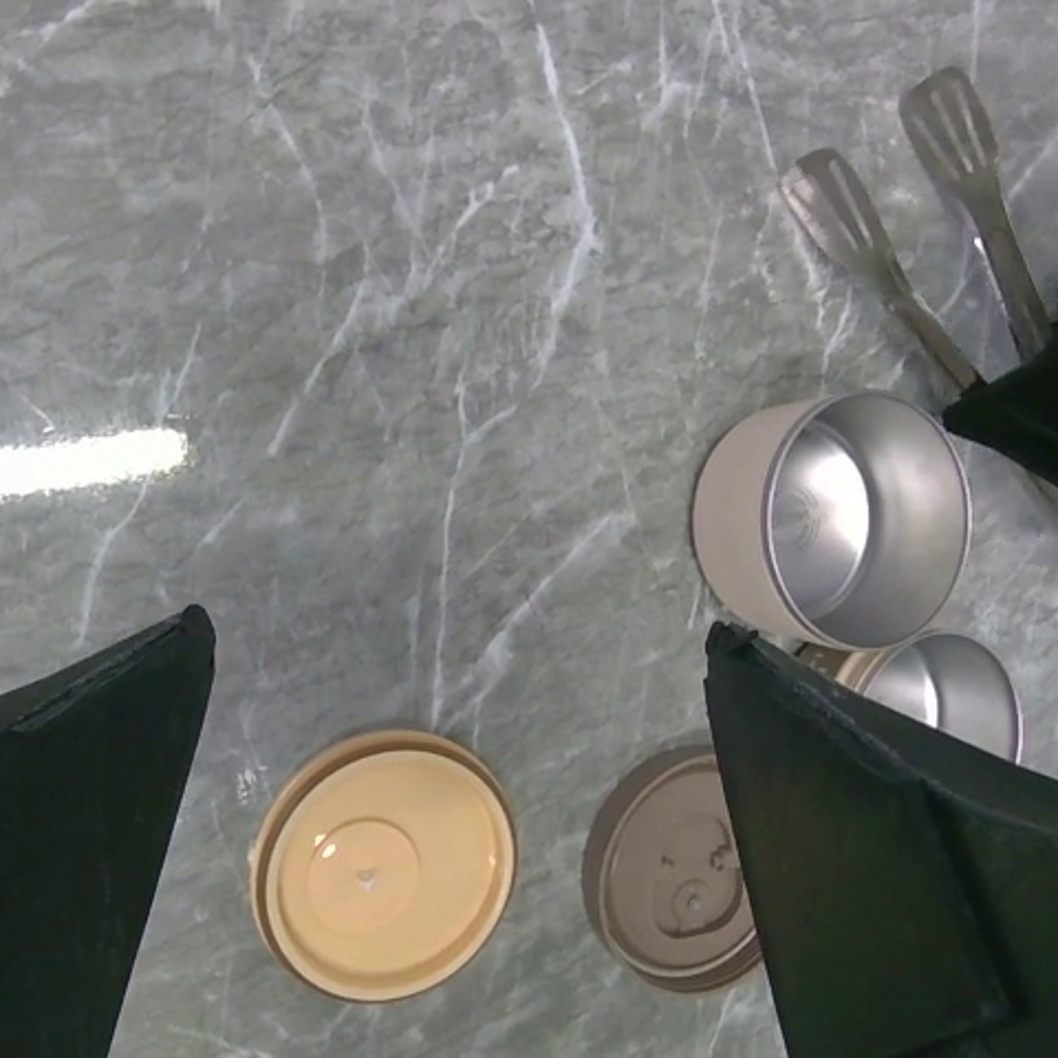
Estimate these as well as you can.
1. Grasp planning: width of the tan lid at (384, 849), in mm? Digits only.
111
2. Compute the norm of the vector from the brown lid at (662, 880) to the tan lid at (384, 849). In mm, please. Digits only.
141
